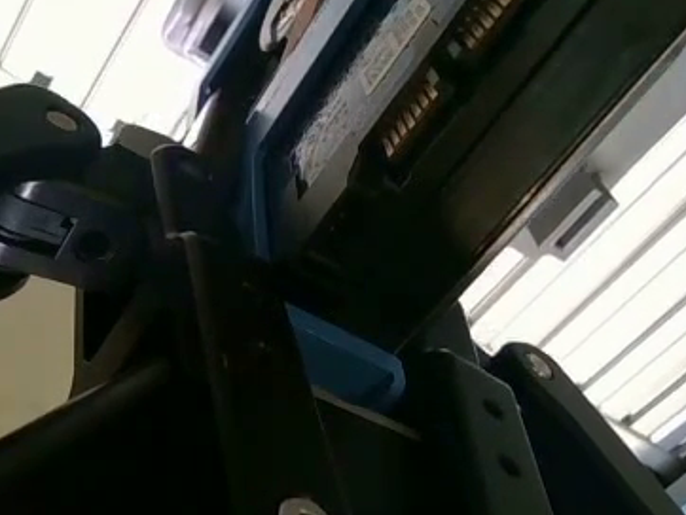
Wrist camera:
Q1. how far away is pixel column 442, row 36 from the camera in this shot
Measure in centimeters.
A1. About 10 cm from the camera.

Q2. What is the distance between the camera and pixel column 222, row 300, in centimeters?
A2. Its depth is about 9 cm.

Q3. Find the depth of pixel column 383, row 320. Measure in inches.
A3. It's 4 in away.

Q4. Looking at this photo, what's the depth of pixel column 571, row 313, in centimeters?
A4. I'd estimate 40 cm.

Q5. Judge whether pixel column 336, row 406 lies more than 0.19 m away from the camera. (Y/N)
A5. N

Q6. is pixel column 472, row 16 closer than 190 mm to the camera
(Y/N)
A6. Y

